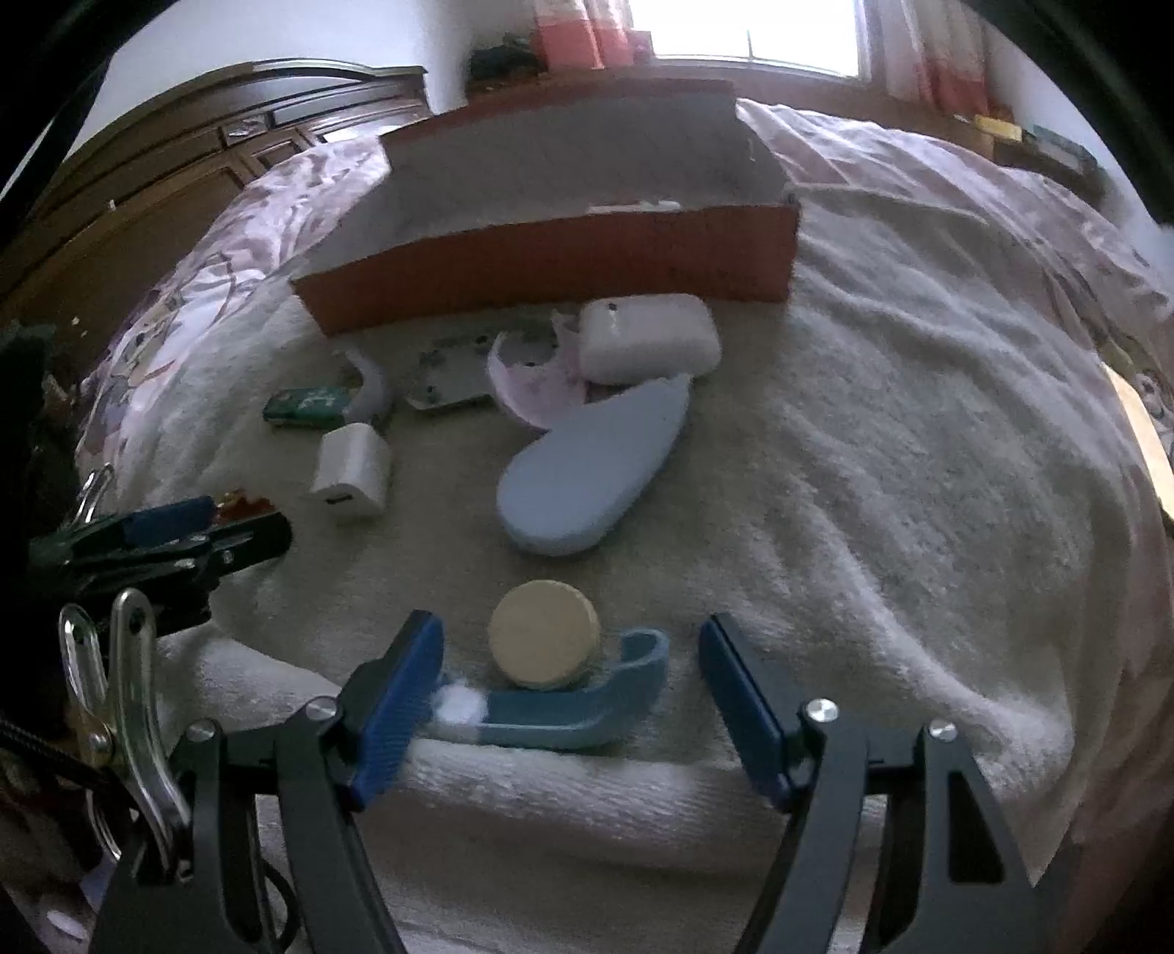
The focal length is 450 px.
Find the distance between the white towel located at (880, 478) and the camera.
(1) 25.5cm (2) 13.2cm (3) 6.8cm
2
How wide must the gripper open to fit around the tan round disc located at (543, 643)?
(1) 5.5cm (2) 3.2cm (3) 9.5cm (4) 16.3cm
2
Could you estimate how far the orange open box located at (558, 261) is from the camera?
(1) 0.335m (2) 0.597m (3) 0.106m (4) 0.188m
4
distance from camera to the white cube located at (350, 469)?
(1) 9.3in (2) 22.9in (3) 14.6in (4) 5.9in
4
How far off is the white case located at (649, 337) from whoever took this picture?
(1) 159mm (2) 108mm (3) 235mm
1
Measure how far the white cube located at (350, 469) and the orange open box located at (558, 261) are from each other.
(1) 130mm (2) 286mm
1
